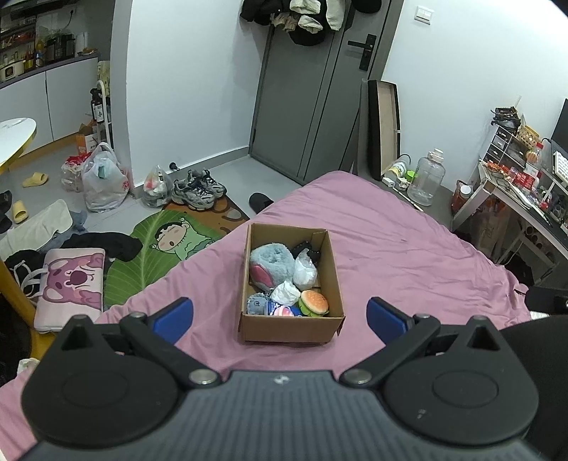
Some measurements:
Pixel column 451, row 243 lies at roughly 71.2 cm from the camera.
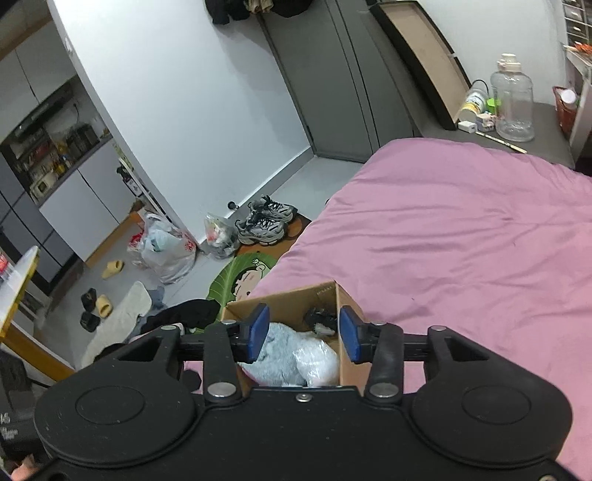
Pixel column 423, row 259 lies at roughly 38.1 cm from the camera.
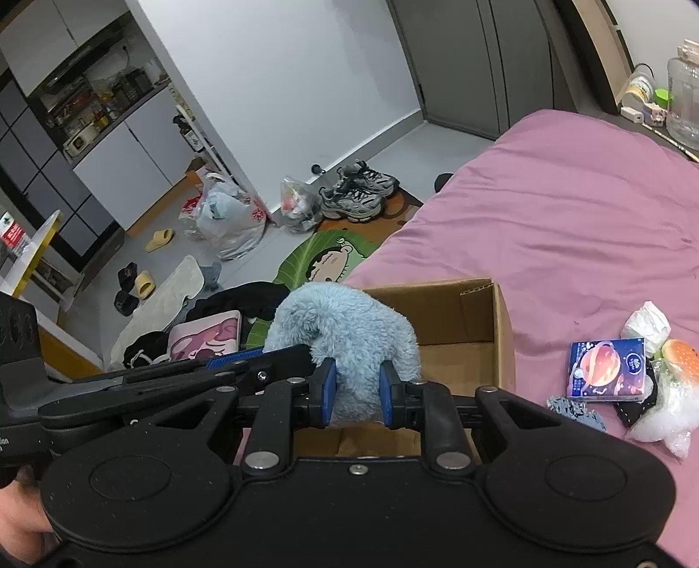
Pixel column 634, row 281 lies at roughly 25.4 cm from the camera.
